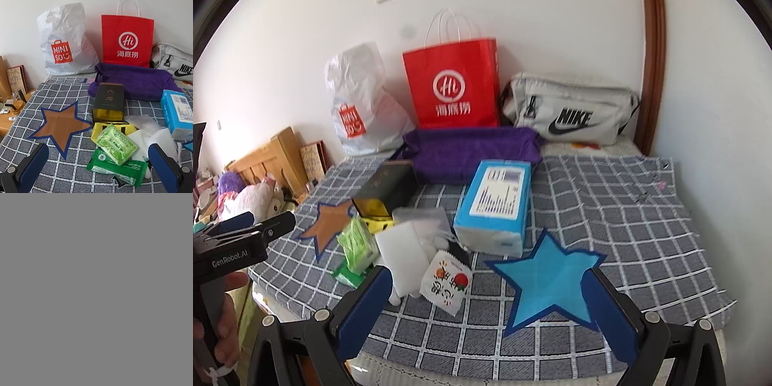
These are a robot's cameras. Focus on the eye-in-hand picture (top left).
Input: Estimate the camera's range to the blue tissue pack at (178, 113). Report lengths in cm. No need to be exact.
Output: about 26cm
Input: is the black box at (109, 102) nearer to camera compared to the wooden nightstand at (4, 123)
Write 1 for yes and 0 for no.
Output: 1
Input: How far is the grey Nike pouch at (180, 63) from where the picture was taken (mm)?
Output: about 466mm
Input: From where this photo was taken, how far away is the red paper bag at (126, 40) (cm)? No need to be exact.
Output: about 47cm
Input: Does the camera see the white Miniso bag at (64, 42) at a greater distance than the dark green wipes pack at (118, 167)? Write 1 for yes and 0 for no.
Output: 1
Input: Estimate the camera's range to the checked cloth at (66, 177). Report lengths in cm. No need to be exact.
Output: about 21cm
